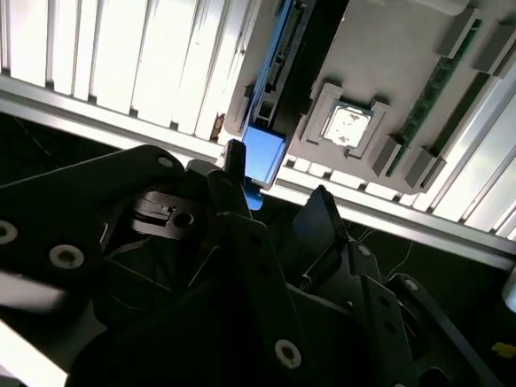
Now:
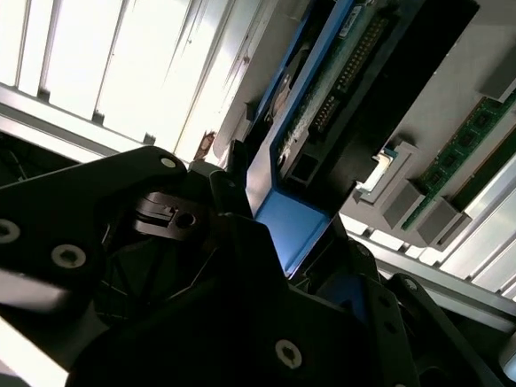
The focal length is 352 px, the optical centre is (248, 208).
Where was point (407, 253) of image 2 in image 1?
[401, 202]
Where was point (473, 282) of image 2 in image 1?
[466, 223]
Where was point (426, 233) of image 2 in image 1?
[410, 179]
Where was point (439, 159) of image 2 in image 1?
[412, 114]
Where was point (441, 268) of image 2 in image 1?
[434, 213]
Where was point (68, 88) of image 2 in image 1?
[109, 91]
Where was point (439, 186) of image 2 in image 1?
[412, 135]
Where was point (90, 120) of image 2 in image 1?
[128, 114]
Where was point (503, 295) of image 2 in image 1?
[497, 234]
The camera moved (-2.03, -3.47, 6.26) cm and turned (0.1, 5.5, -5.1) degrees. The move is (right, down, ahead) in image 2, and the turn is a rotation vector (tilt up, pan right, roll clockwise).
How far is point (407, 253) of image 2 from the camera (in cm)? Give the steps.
Match in image 1: (401, 202)
Lens distortion: small
With the camera's turn undone = (401, 202) rotated by (-0.1, -5.5, 5.1) degrees = (362, 214)
Disparity in x = 362 - 407 = -45 px
Pixels from centre = 362 - 248 = 114 px
Depth = (focal length * move right - pixels from centre * move ahead) / disparity = (352 * (-2.03) - 114 * 6.26) / (-45) = (-714.56 - 713.64) / (-45) = -1428.2 / (-45) = 31.7 cm
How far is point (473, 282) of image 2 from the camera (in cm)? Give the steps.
Match in image 1: (466, 223)
Lens distortion: small
With the camera's turn undone = (466, 223) rotated by (-0.1, -5.5, 5.1) degrees = (420, 240)
Disparity in x = 420 - 473 = -53 px
Pixels from centre = 420 - 248 = 172 px
Depth = (focal length * move right - pixels from centre * move ahead) / disparity = (352 * (-2.03) - 172 * 6.26) / (-53) = (-714.56 - 1076.72) / (-53) = -1791.28 / (-53) = 33.8 cm
